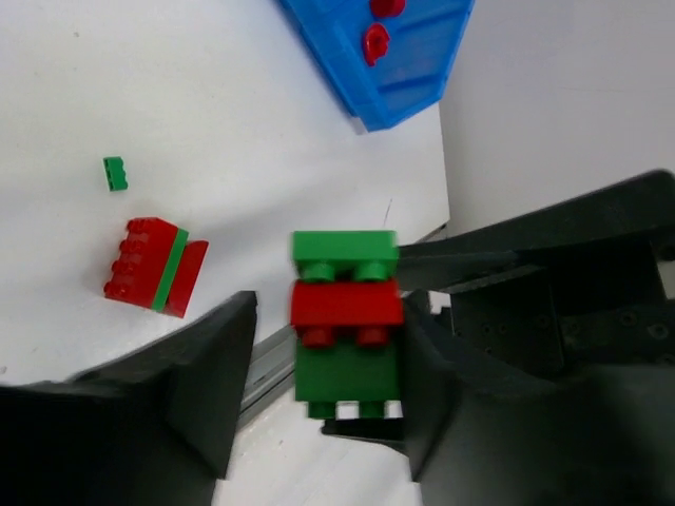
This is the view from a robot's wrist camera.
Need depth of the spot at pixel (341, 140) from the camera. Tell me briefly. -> Estimated at 51.4 centimetres.
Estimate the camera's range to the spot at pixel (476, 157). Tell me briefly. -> Approximately 77.7 centimetres.
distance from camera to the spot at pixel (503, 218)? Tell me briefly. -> I'd estimate 78.3 centimetres.
